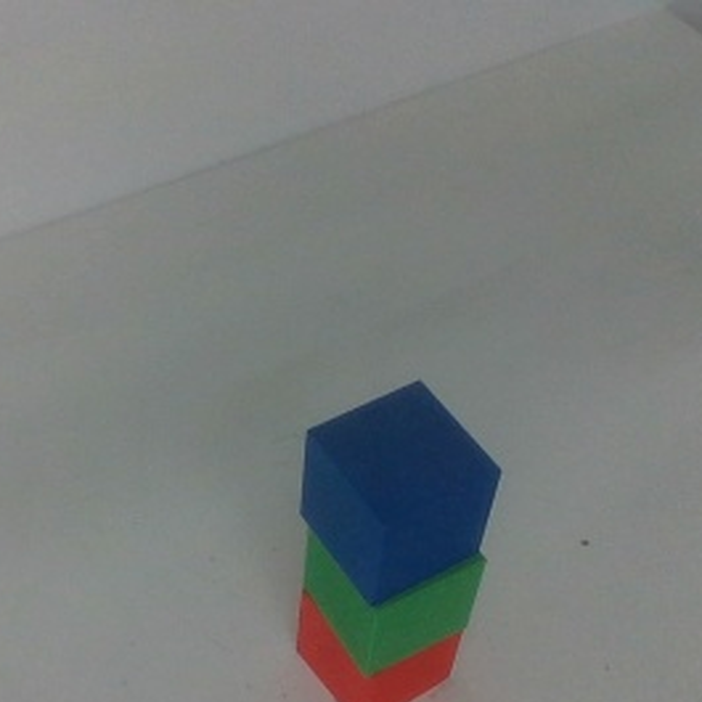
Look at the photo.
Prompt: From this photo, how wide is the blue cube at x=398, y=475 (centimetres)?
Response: Approx. 7.0 cm

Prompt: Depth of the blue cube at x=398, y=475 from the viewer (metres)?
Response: Approx. 0.409 m

